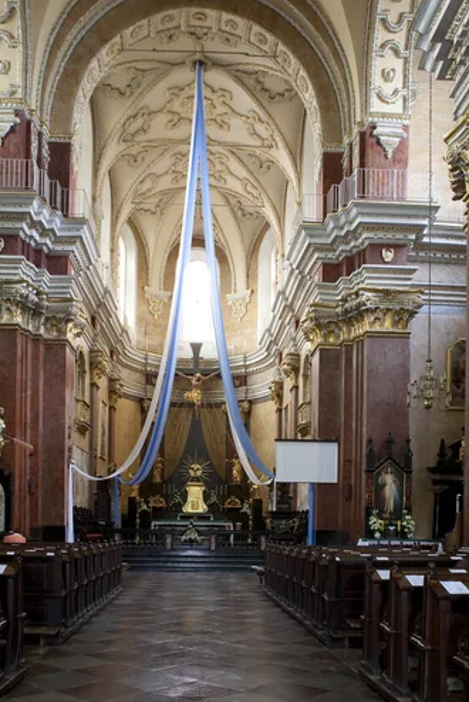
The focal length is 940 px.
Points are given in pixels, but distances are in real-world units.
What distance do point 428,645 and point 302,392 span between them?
16593 mm

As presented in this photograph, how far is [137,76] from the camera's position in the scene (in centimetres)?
2194

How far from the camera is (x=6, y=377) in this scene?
17.1 m

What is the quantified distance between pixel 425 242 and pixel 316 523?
5.88 meters

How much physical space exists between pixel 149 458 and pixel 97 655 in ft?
28.0

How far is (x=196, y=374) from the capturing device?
30.2m

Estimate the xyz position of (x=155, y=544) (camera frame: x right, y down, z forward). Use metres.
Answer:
(-1.83, 4.50, 21.72)

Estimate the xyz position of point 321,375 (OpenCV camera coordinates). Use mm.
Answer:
(1733, 494, 18606)

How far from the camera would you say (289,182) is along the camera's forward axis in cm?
2554

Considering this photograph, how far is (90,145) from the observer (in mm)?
22862

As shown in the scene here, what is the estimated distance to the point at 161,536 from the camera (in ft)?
74.0

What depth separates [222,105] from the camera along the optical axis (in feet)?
77.5

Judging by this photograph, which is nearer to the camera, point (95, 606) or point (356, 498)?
point (95, 606)

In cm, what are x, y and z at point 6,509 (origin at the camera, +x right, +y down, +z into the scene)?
(-395, 275, 1620)

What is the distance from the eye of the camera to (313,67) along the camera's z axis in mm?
18971

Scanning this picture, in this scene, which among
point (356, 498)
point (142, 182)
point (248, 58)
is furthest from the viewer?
point (142, 182)

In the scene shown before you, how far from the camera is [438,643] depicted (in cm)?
568

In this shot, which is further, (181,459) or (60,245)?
(181,459)

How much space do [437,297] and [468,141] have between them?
9248mm

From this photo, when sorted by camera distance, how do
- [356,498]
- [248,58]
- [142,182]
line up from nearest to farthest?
[356,498]
[248,58]
[142,182]

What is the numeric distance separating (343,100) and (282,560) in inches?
387

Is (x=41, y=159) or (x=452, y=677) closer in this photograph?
(x=452, y=677)

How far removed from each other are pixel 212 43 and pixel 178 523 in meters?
12.1
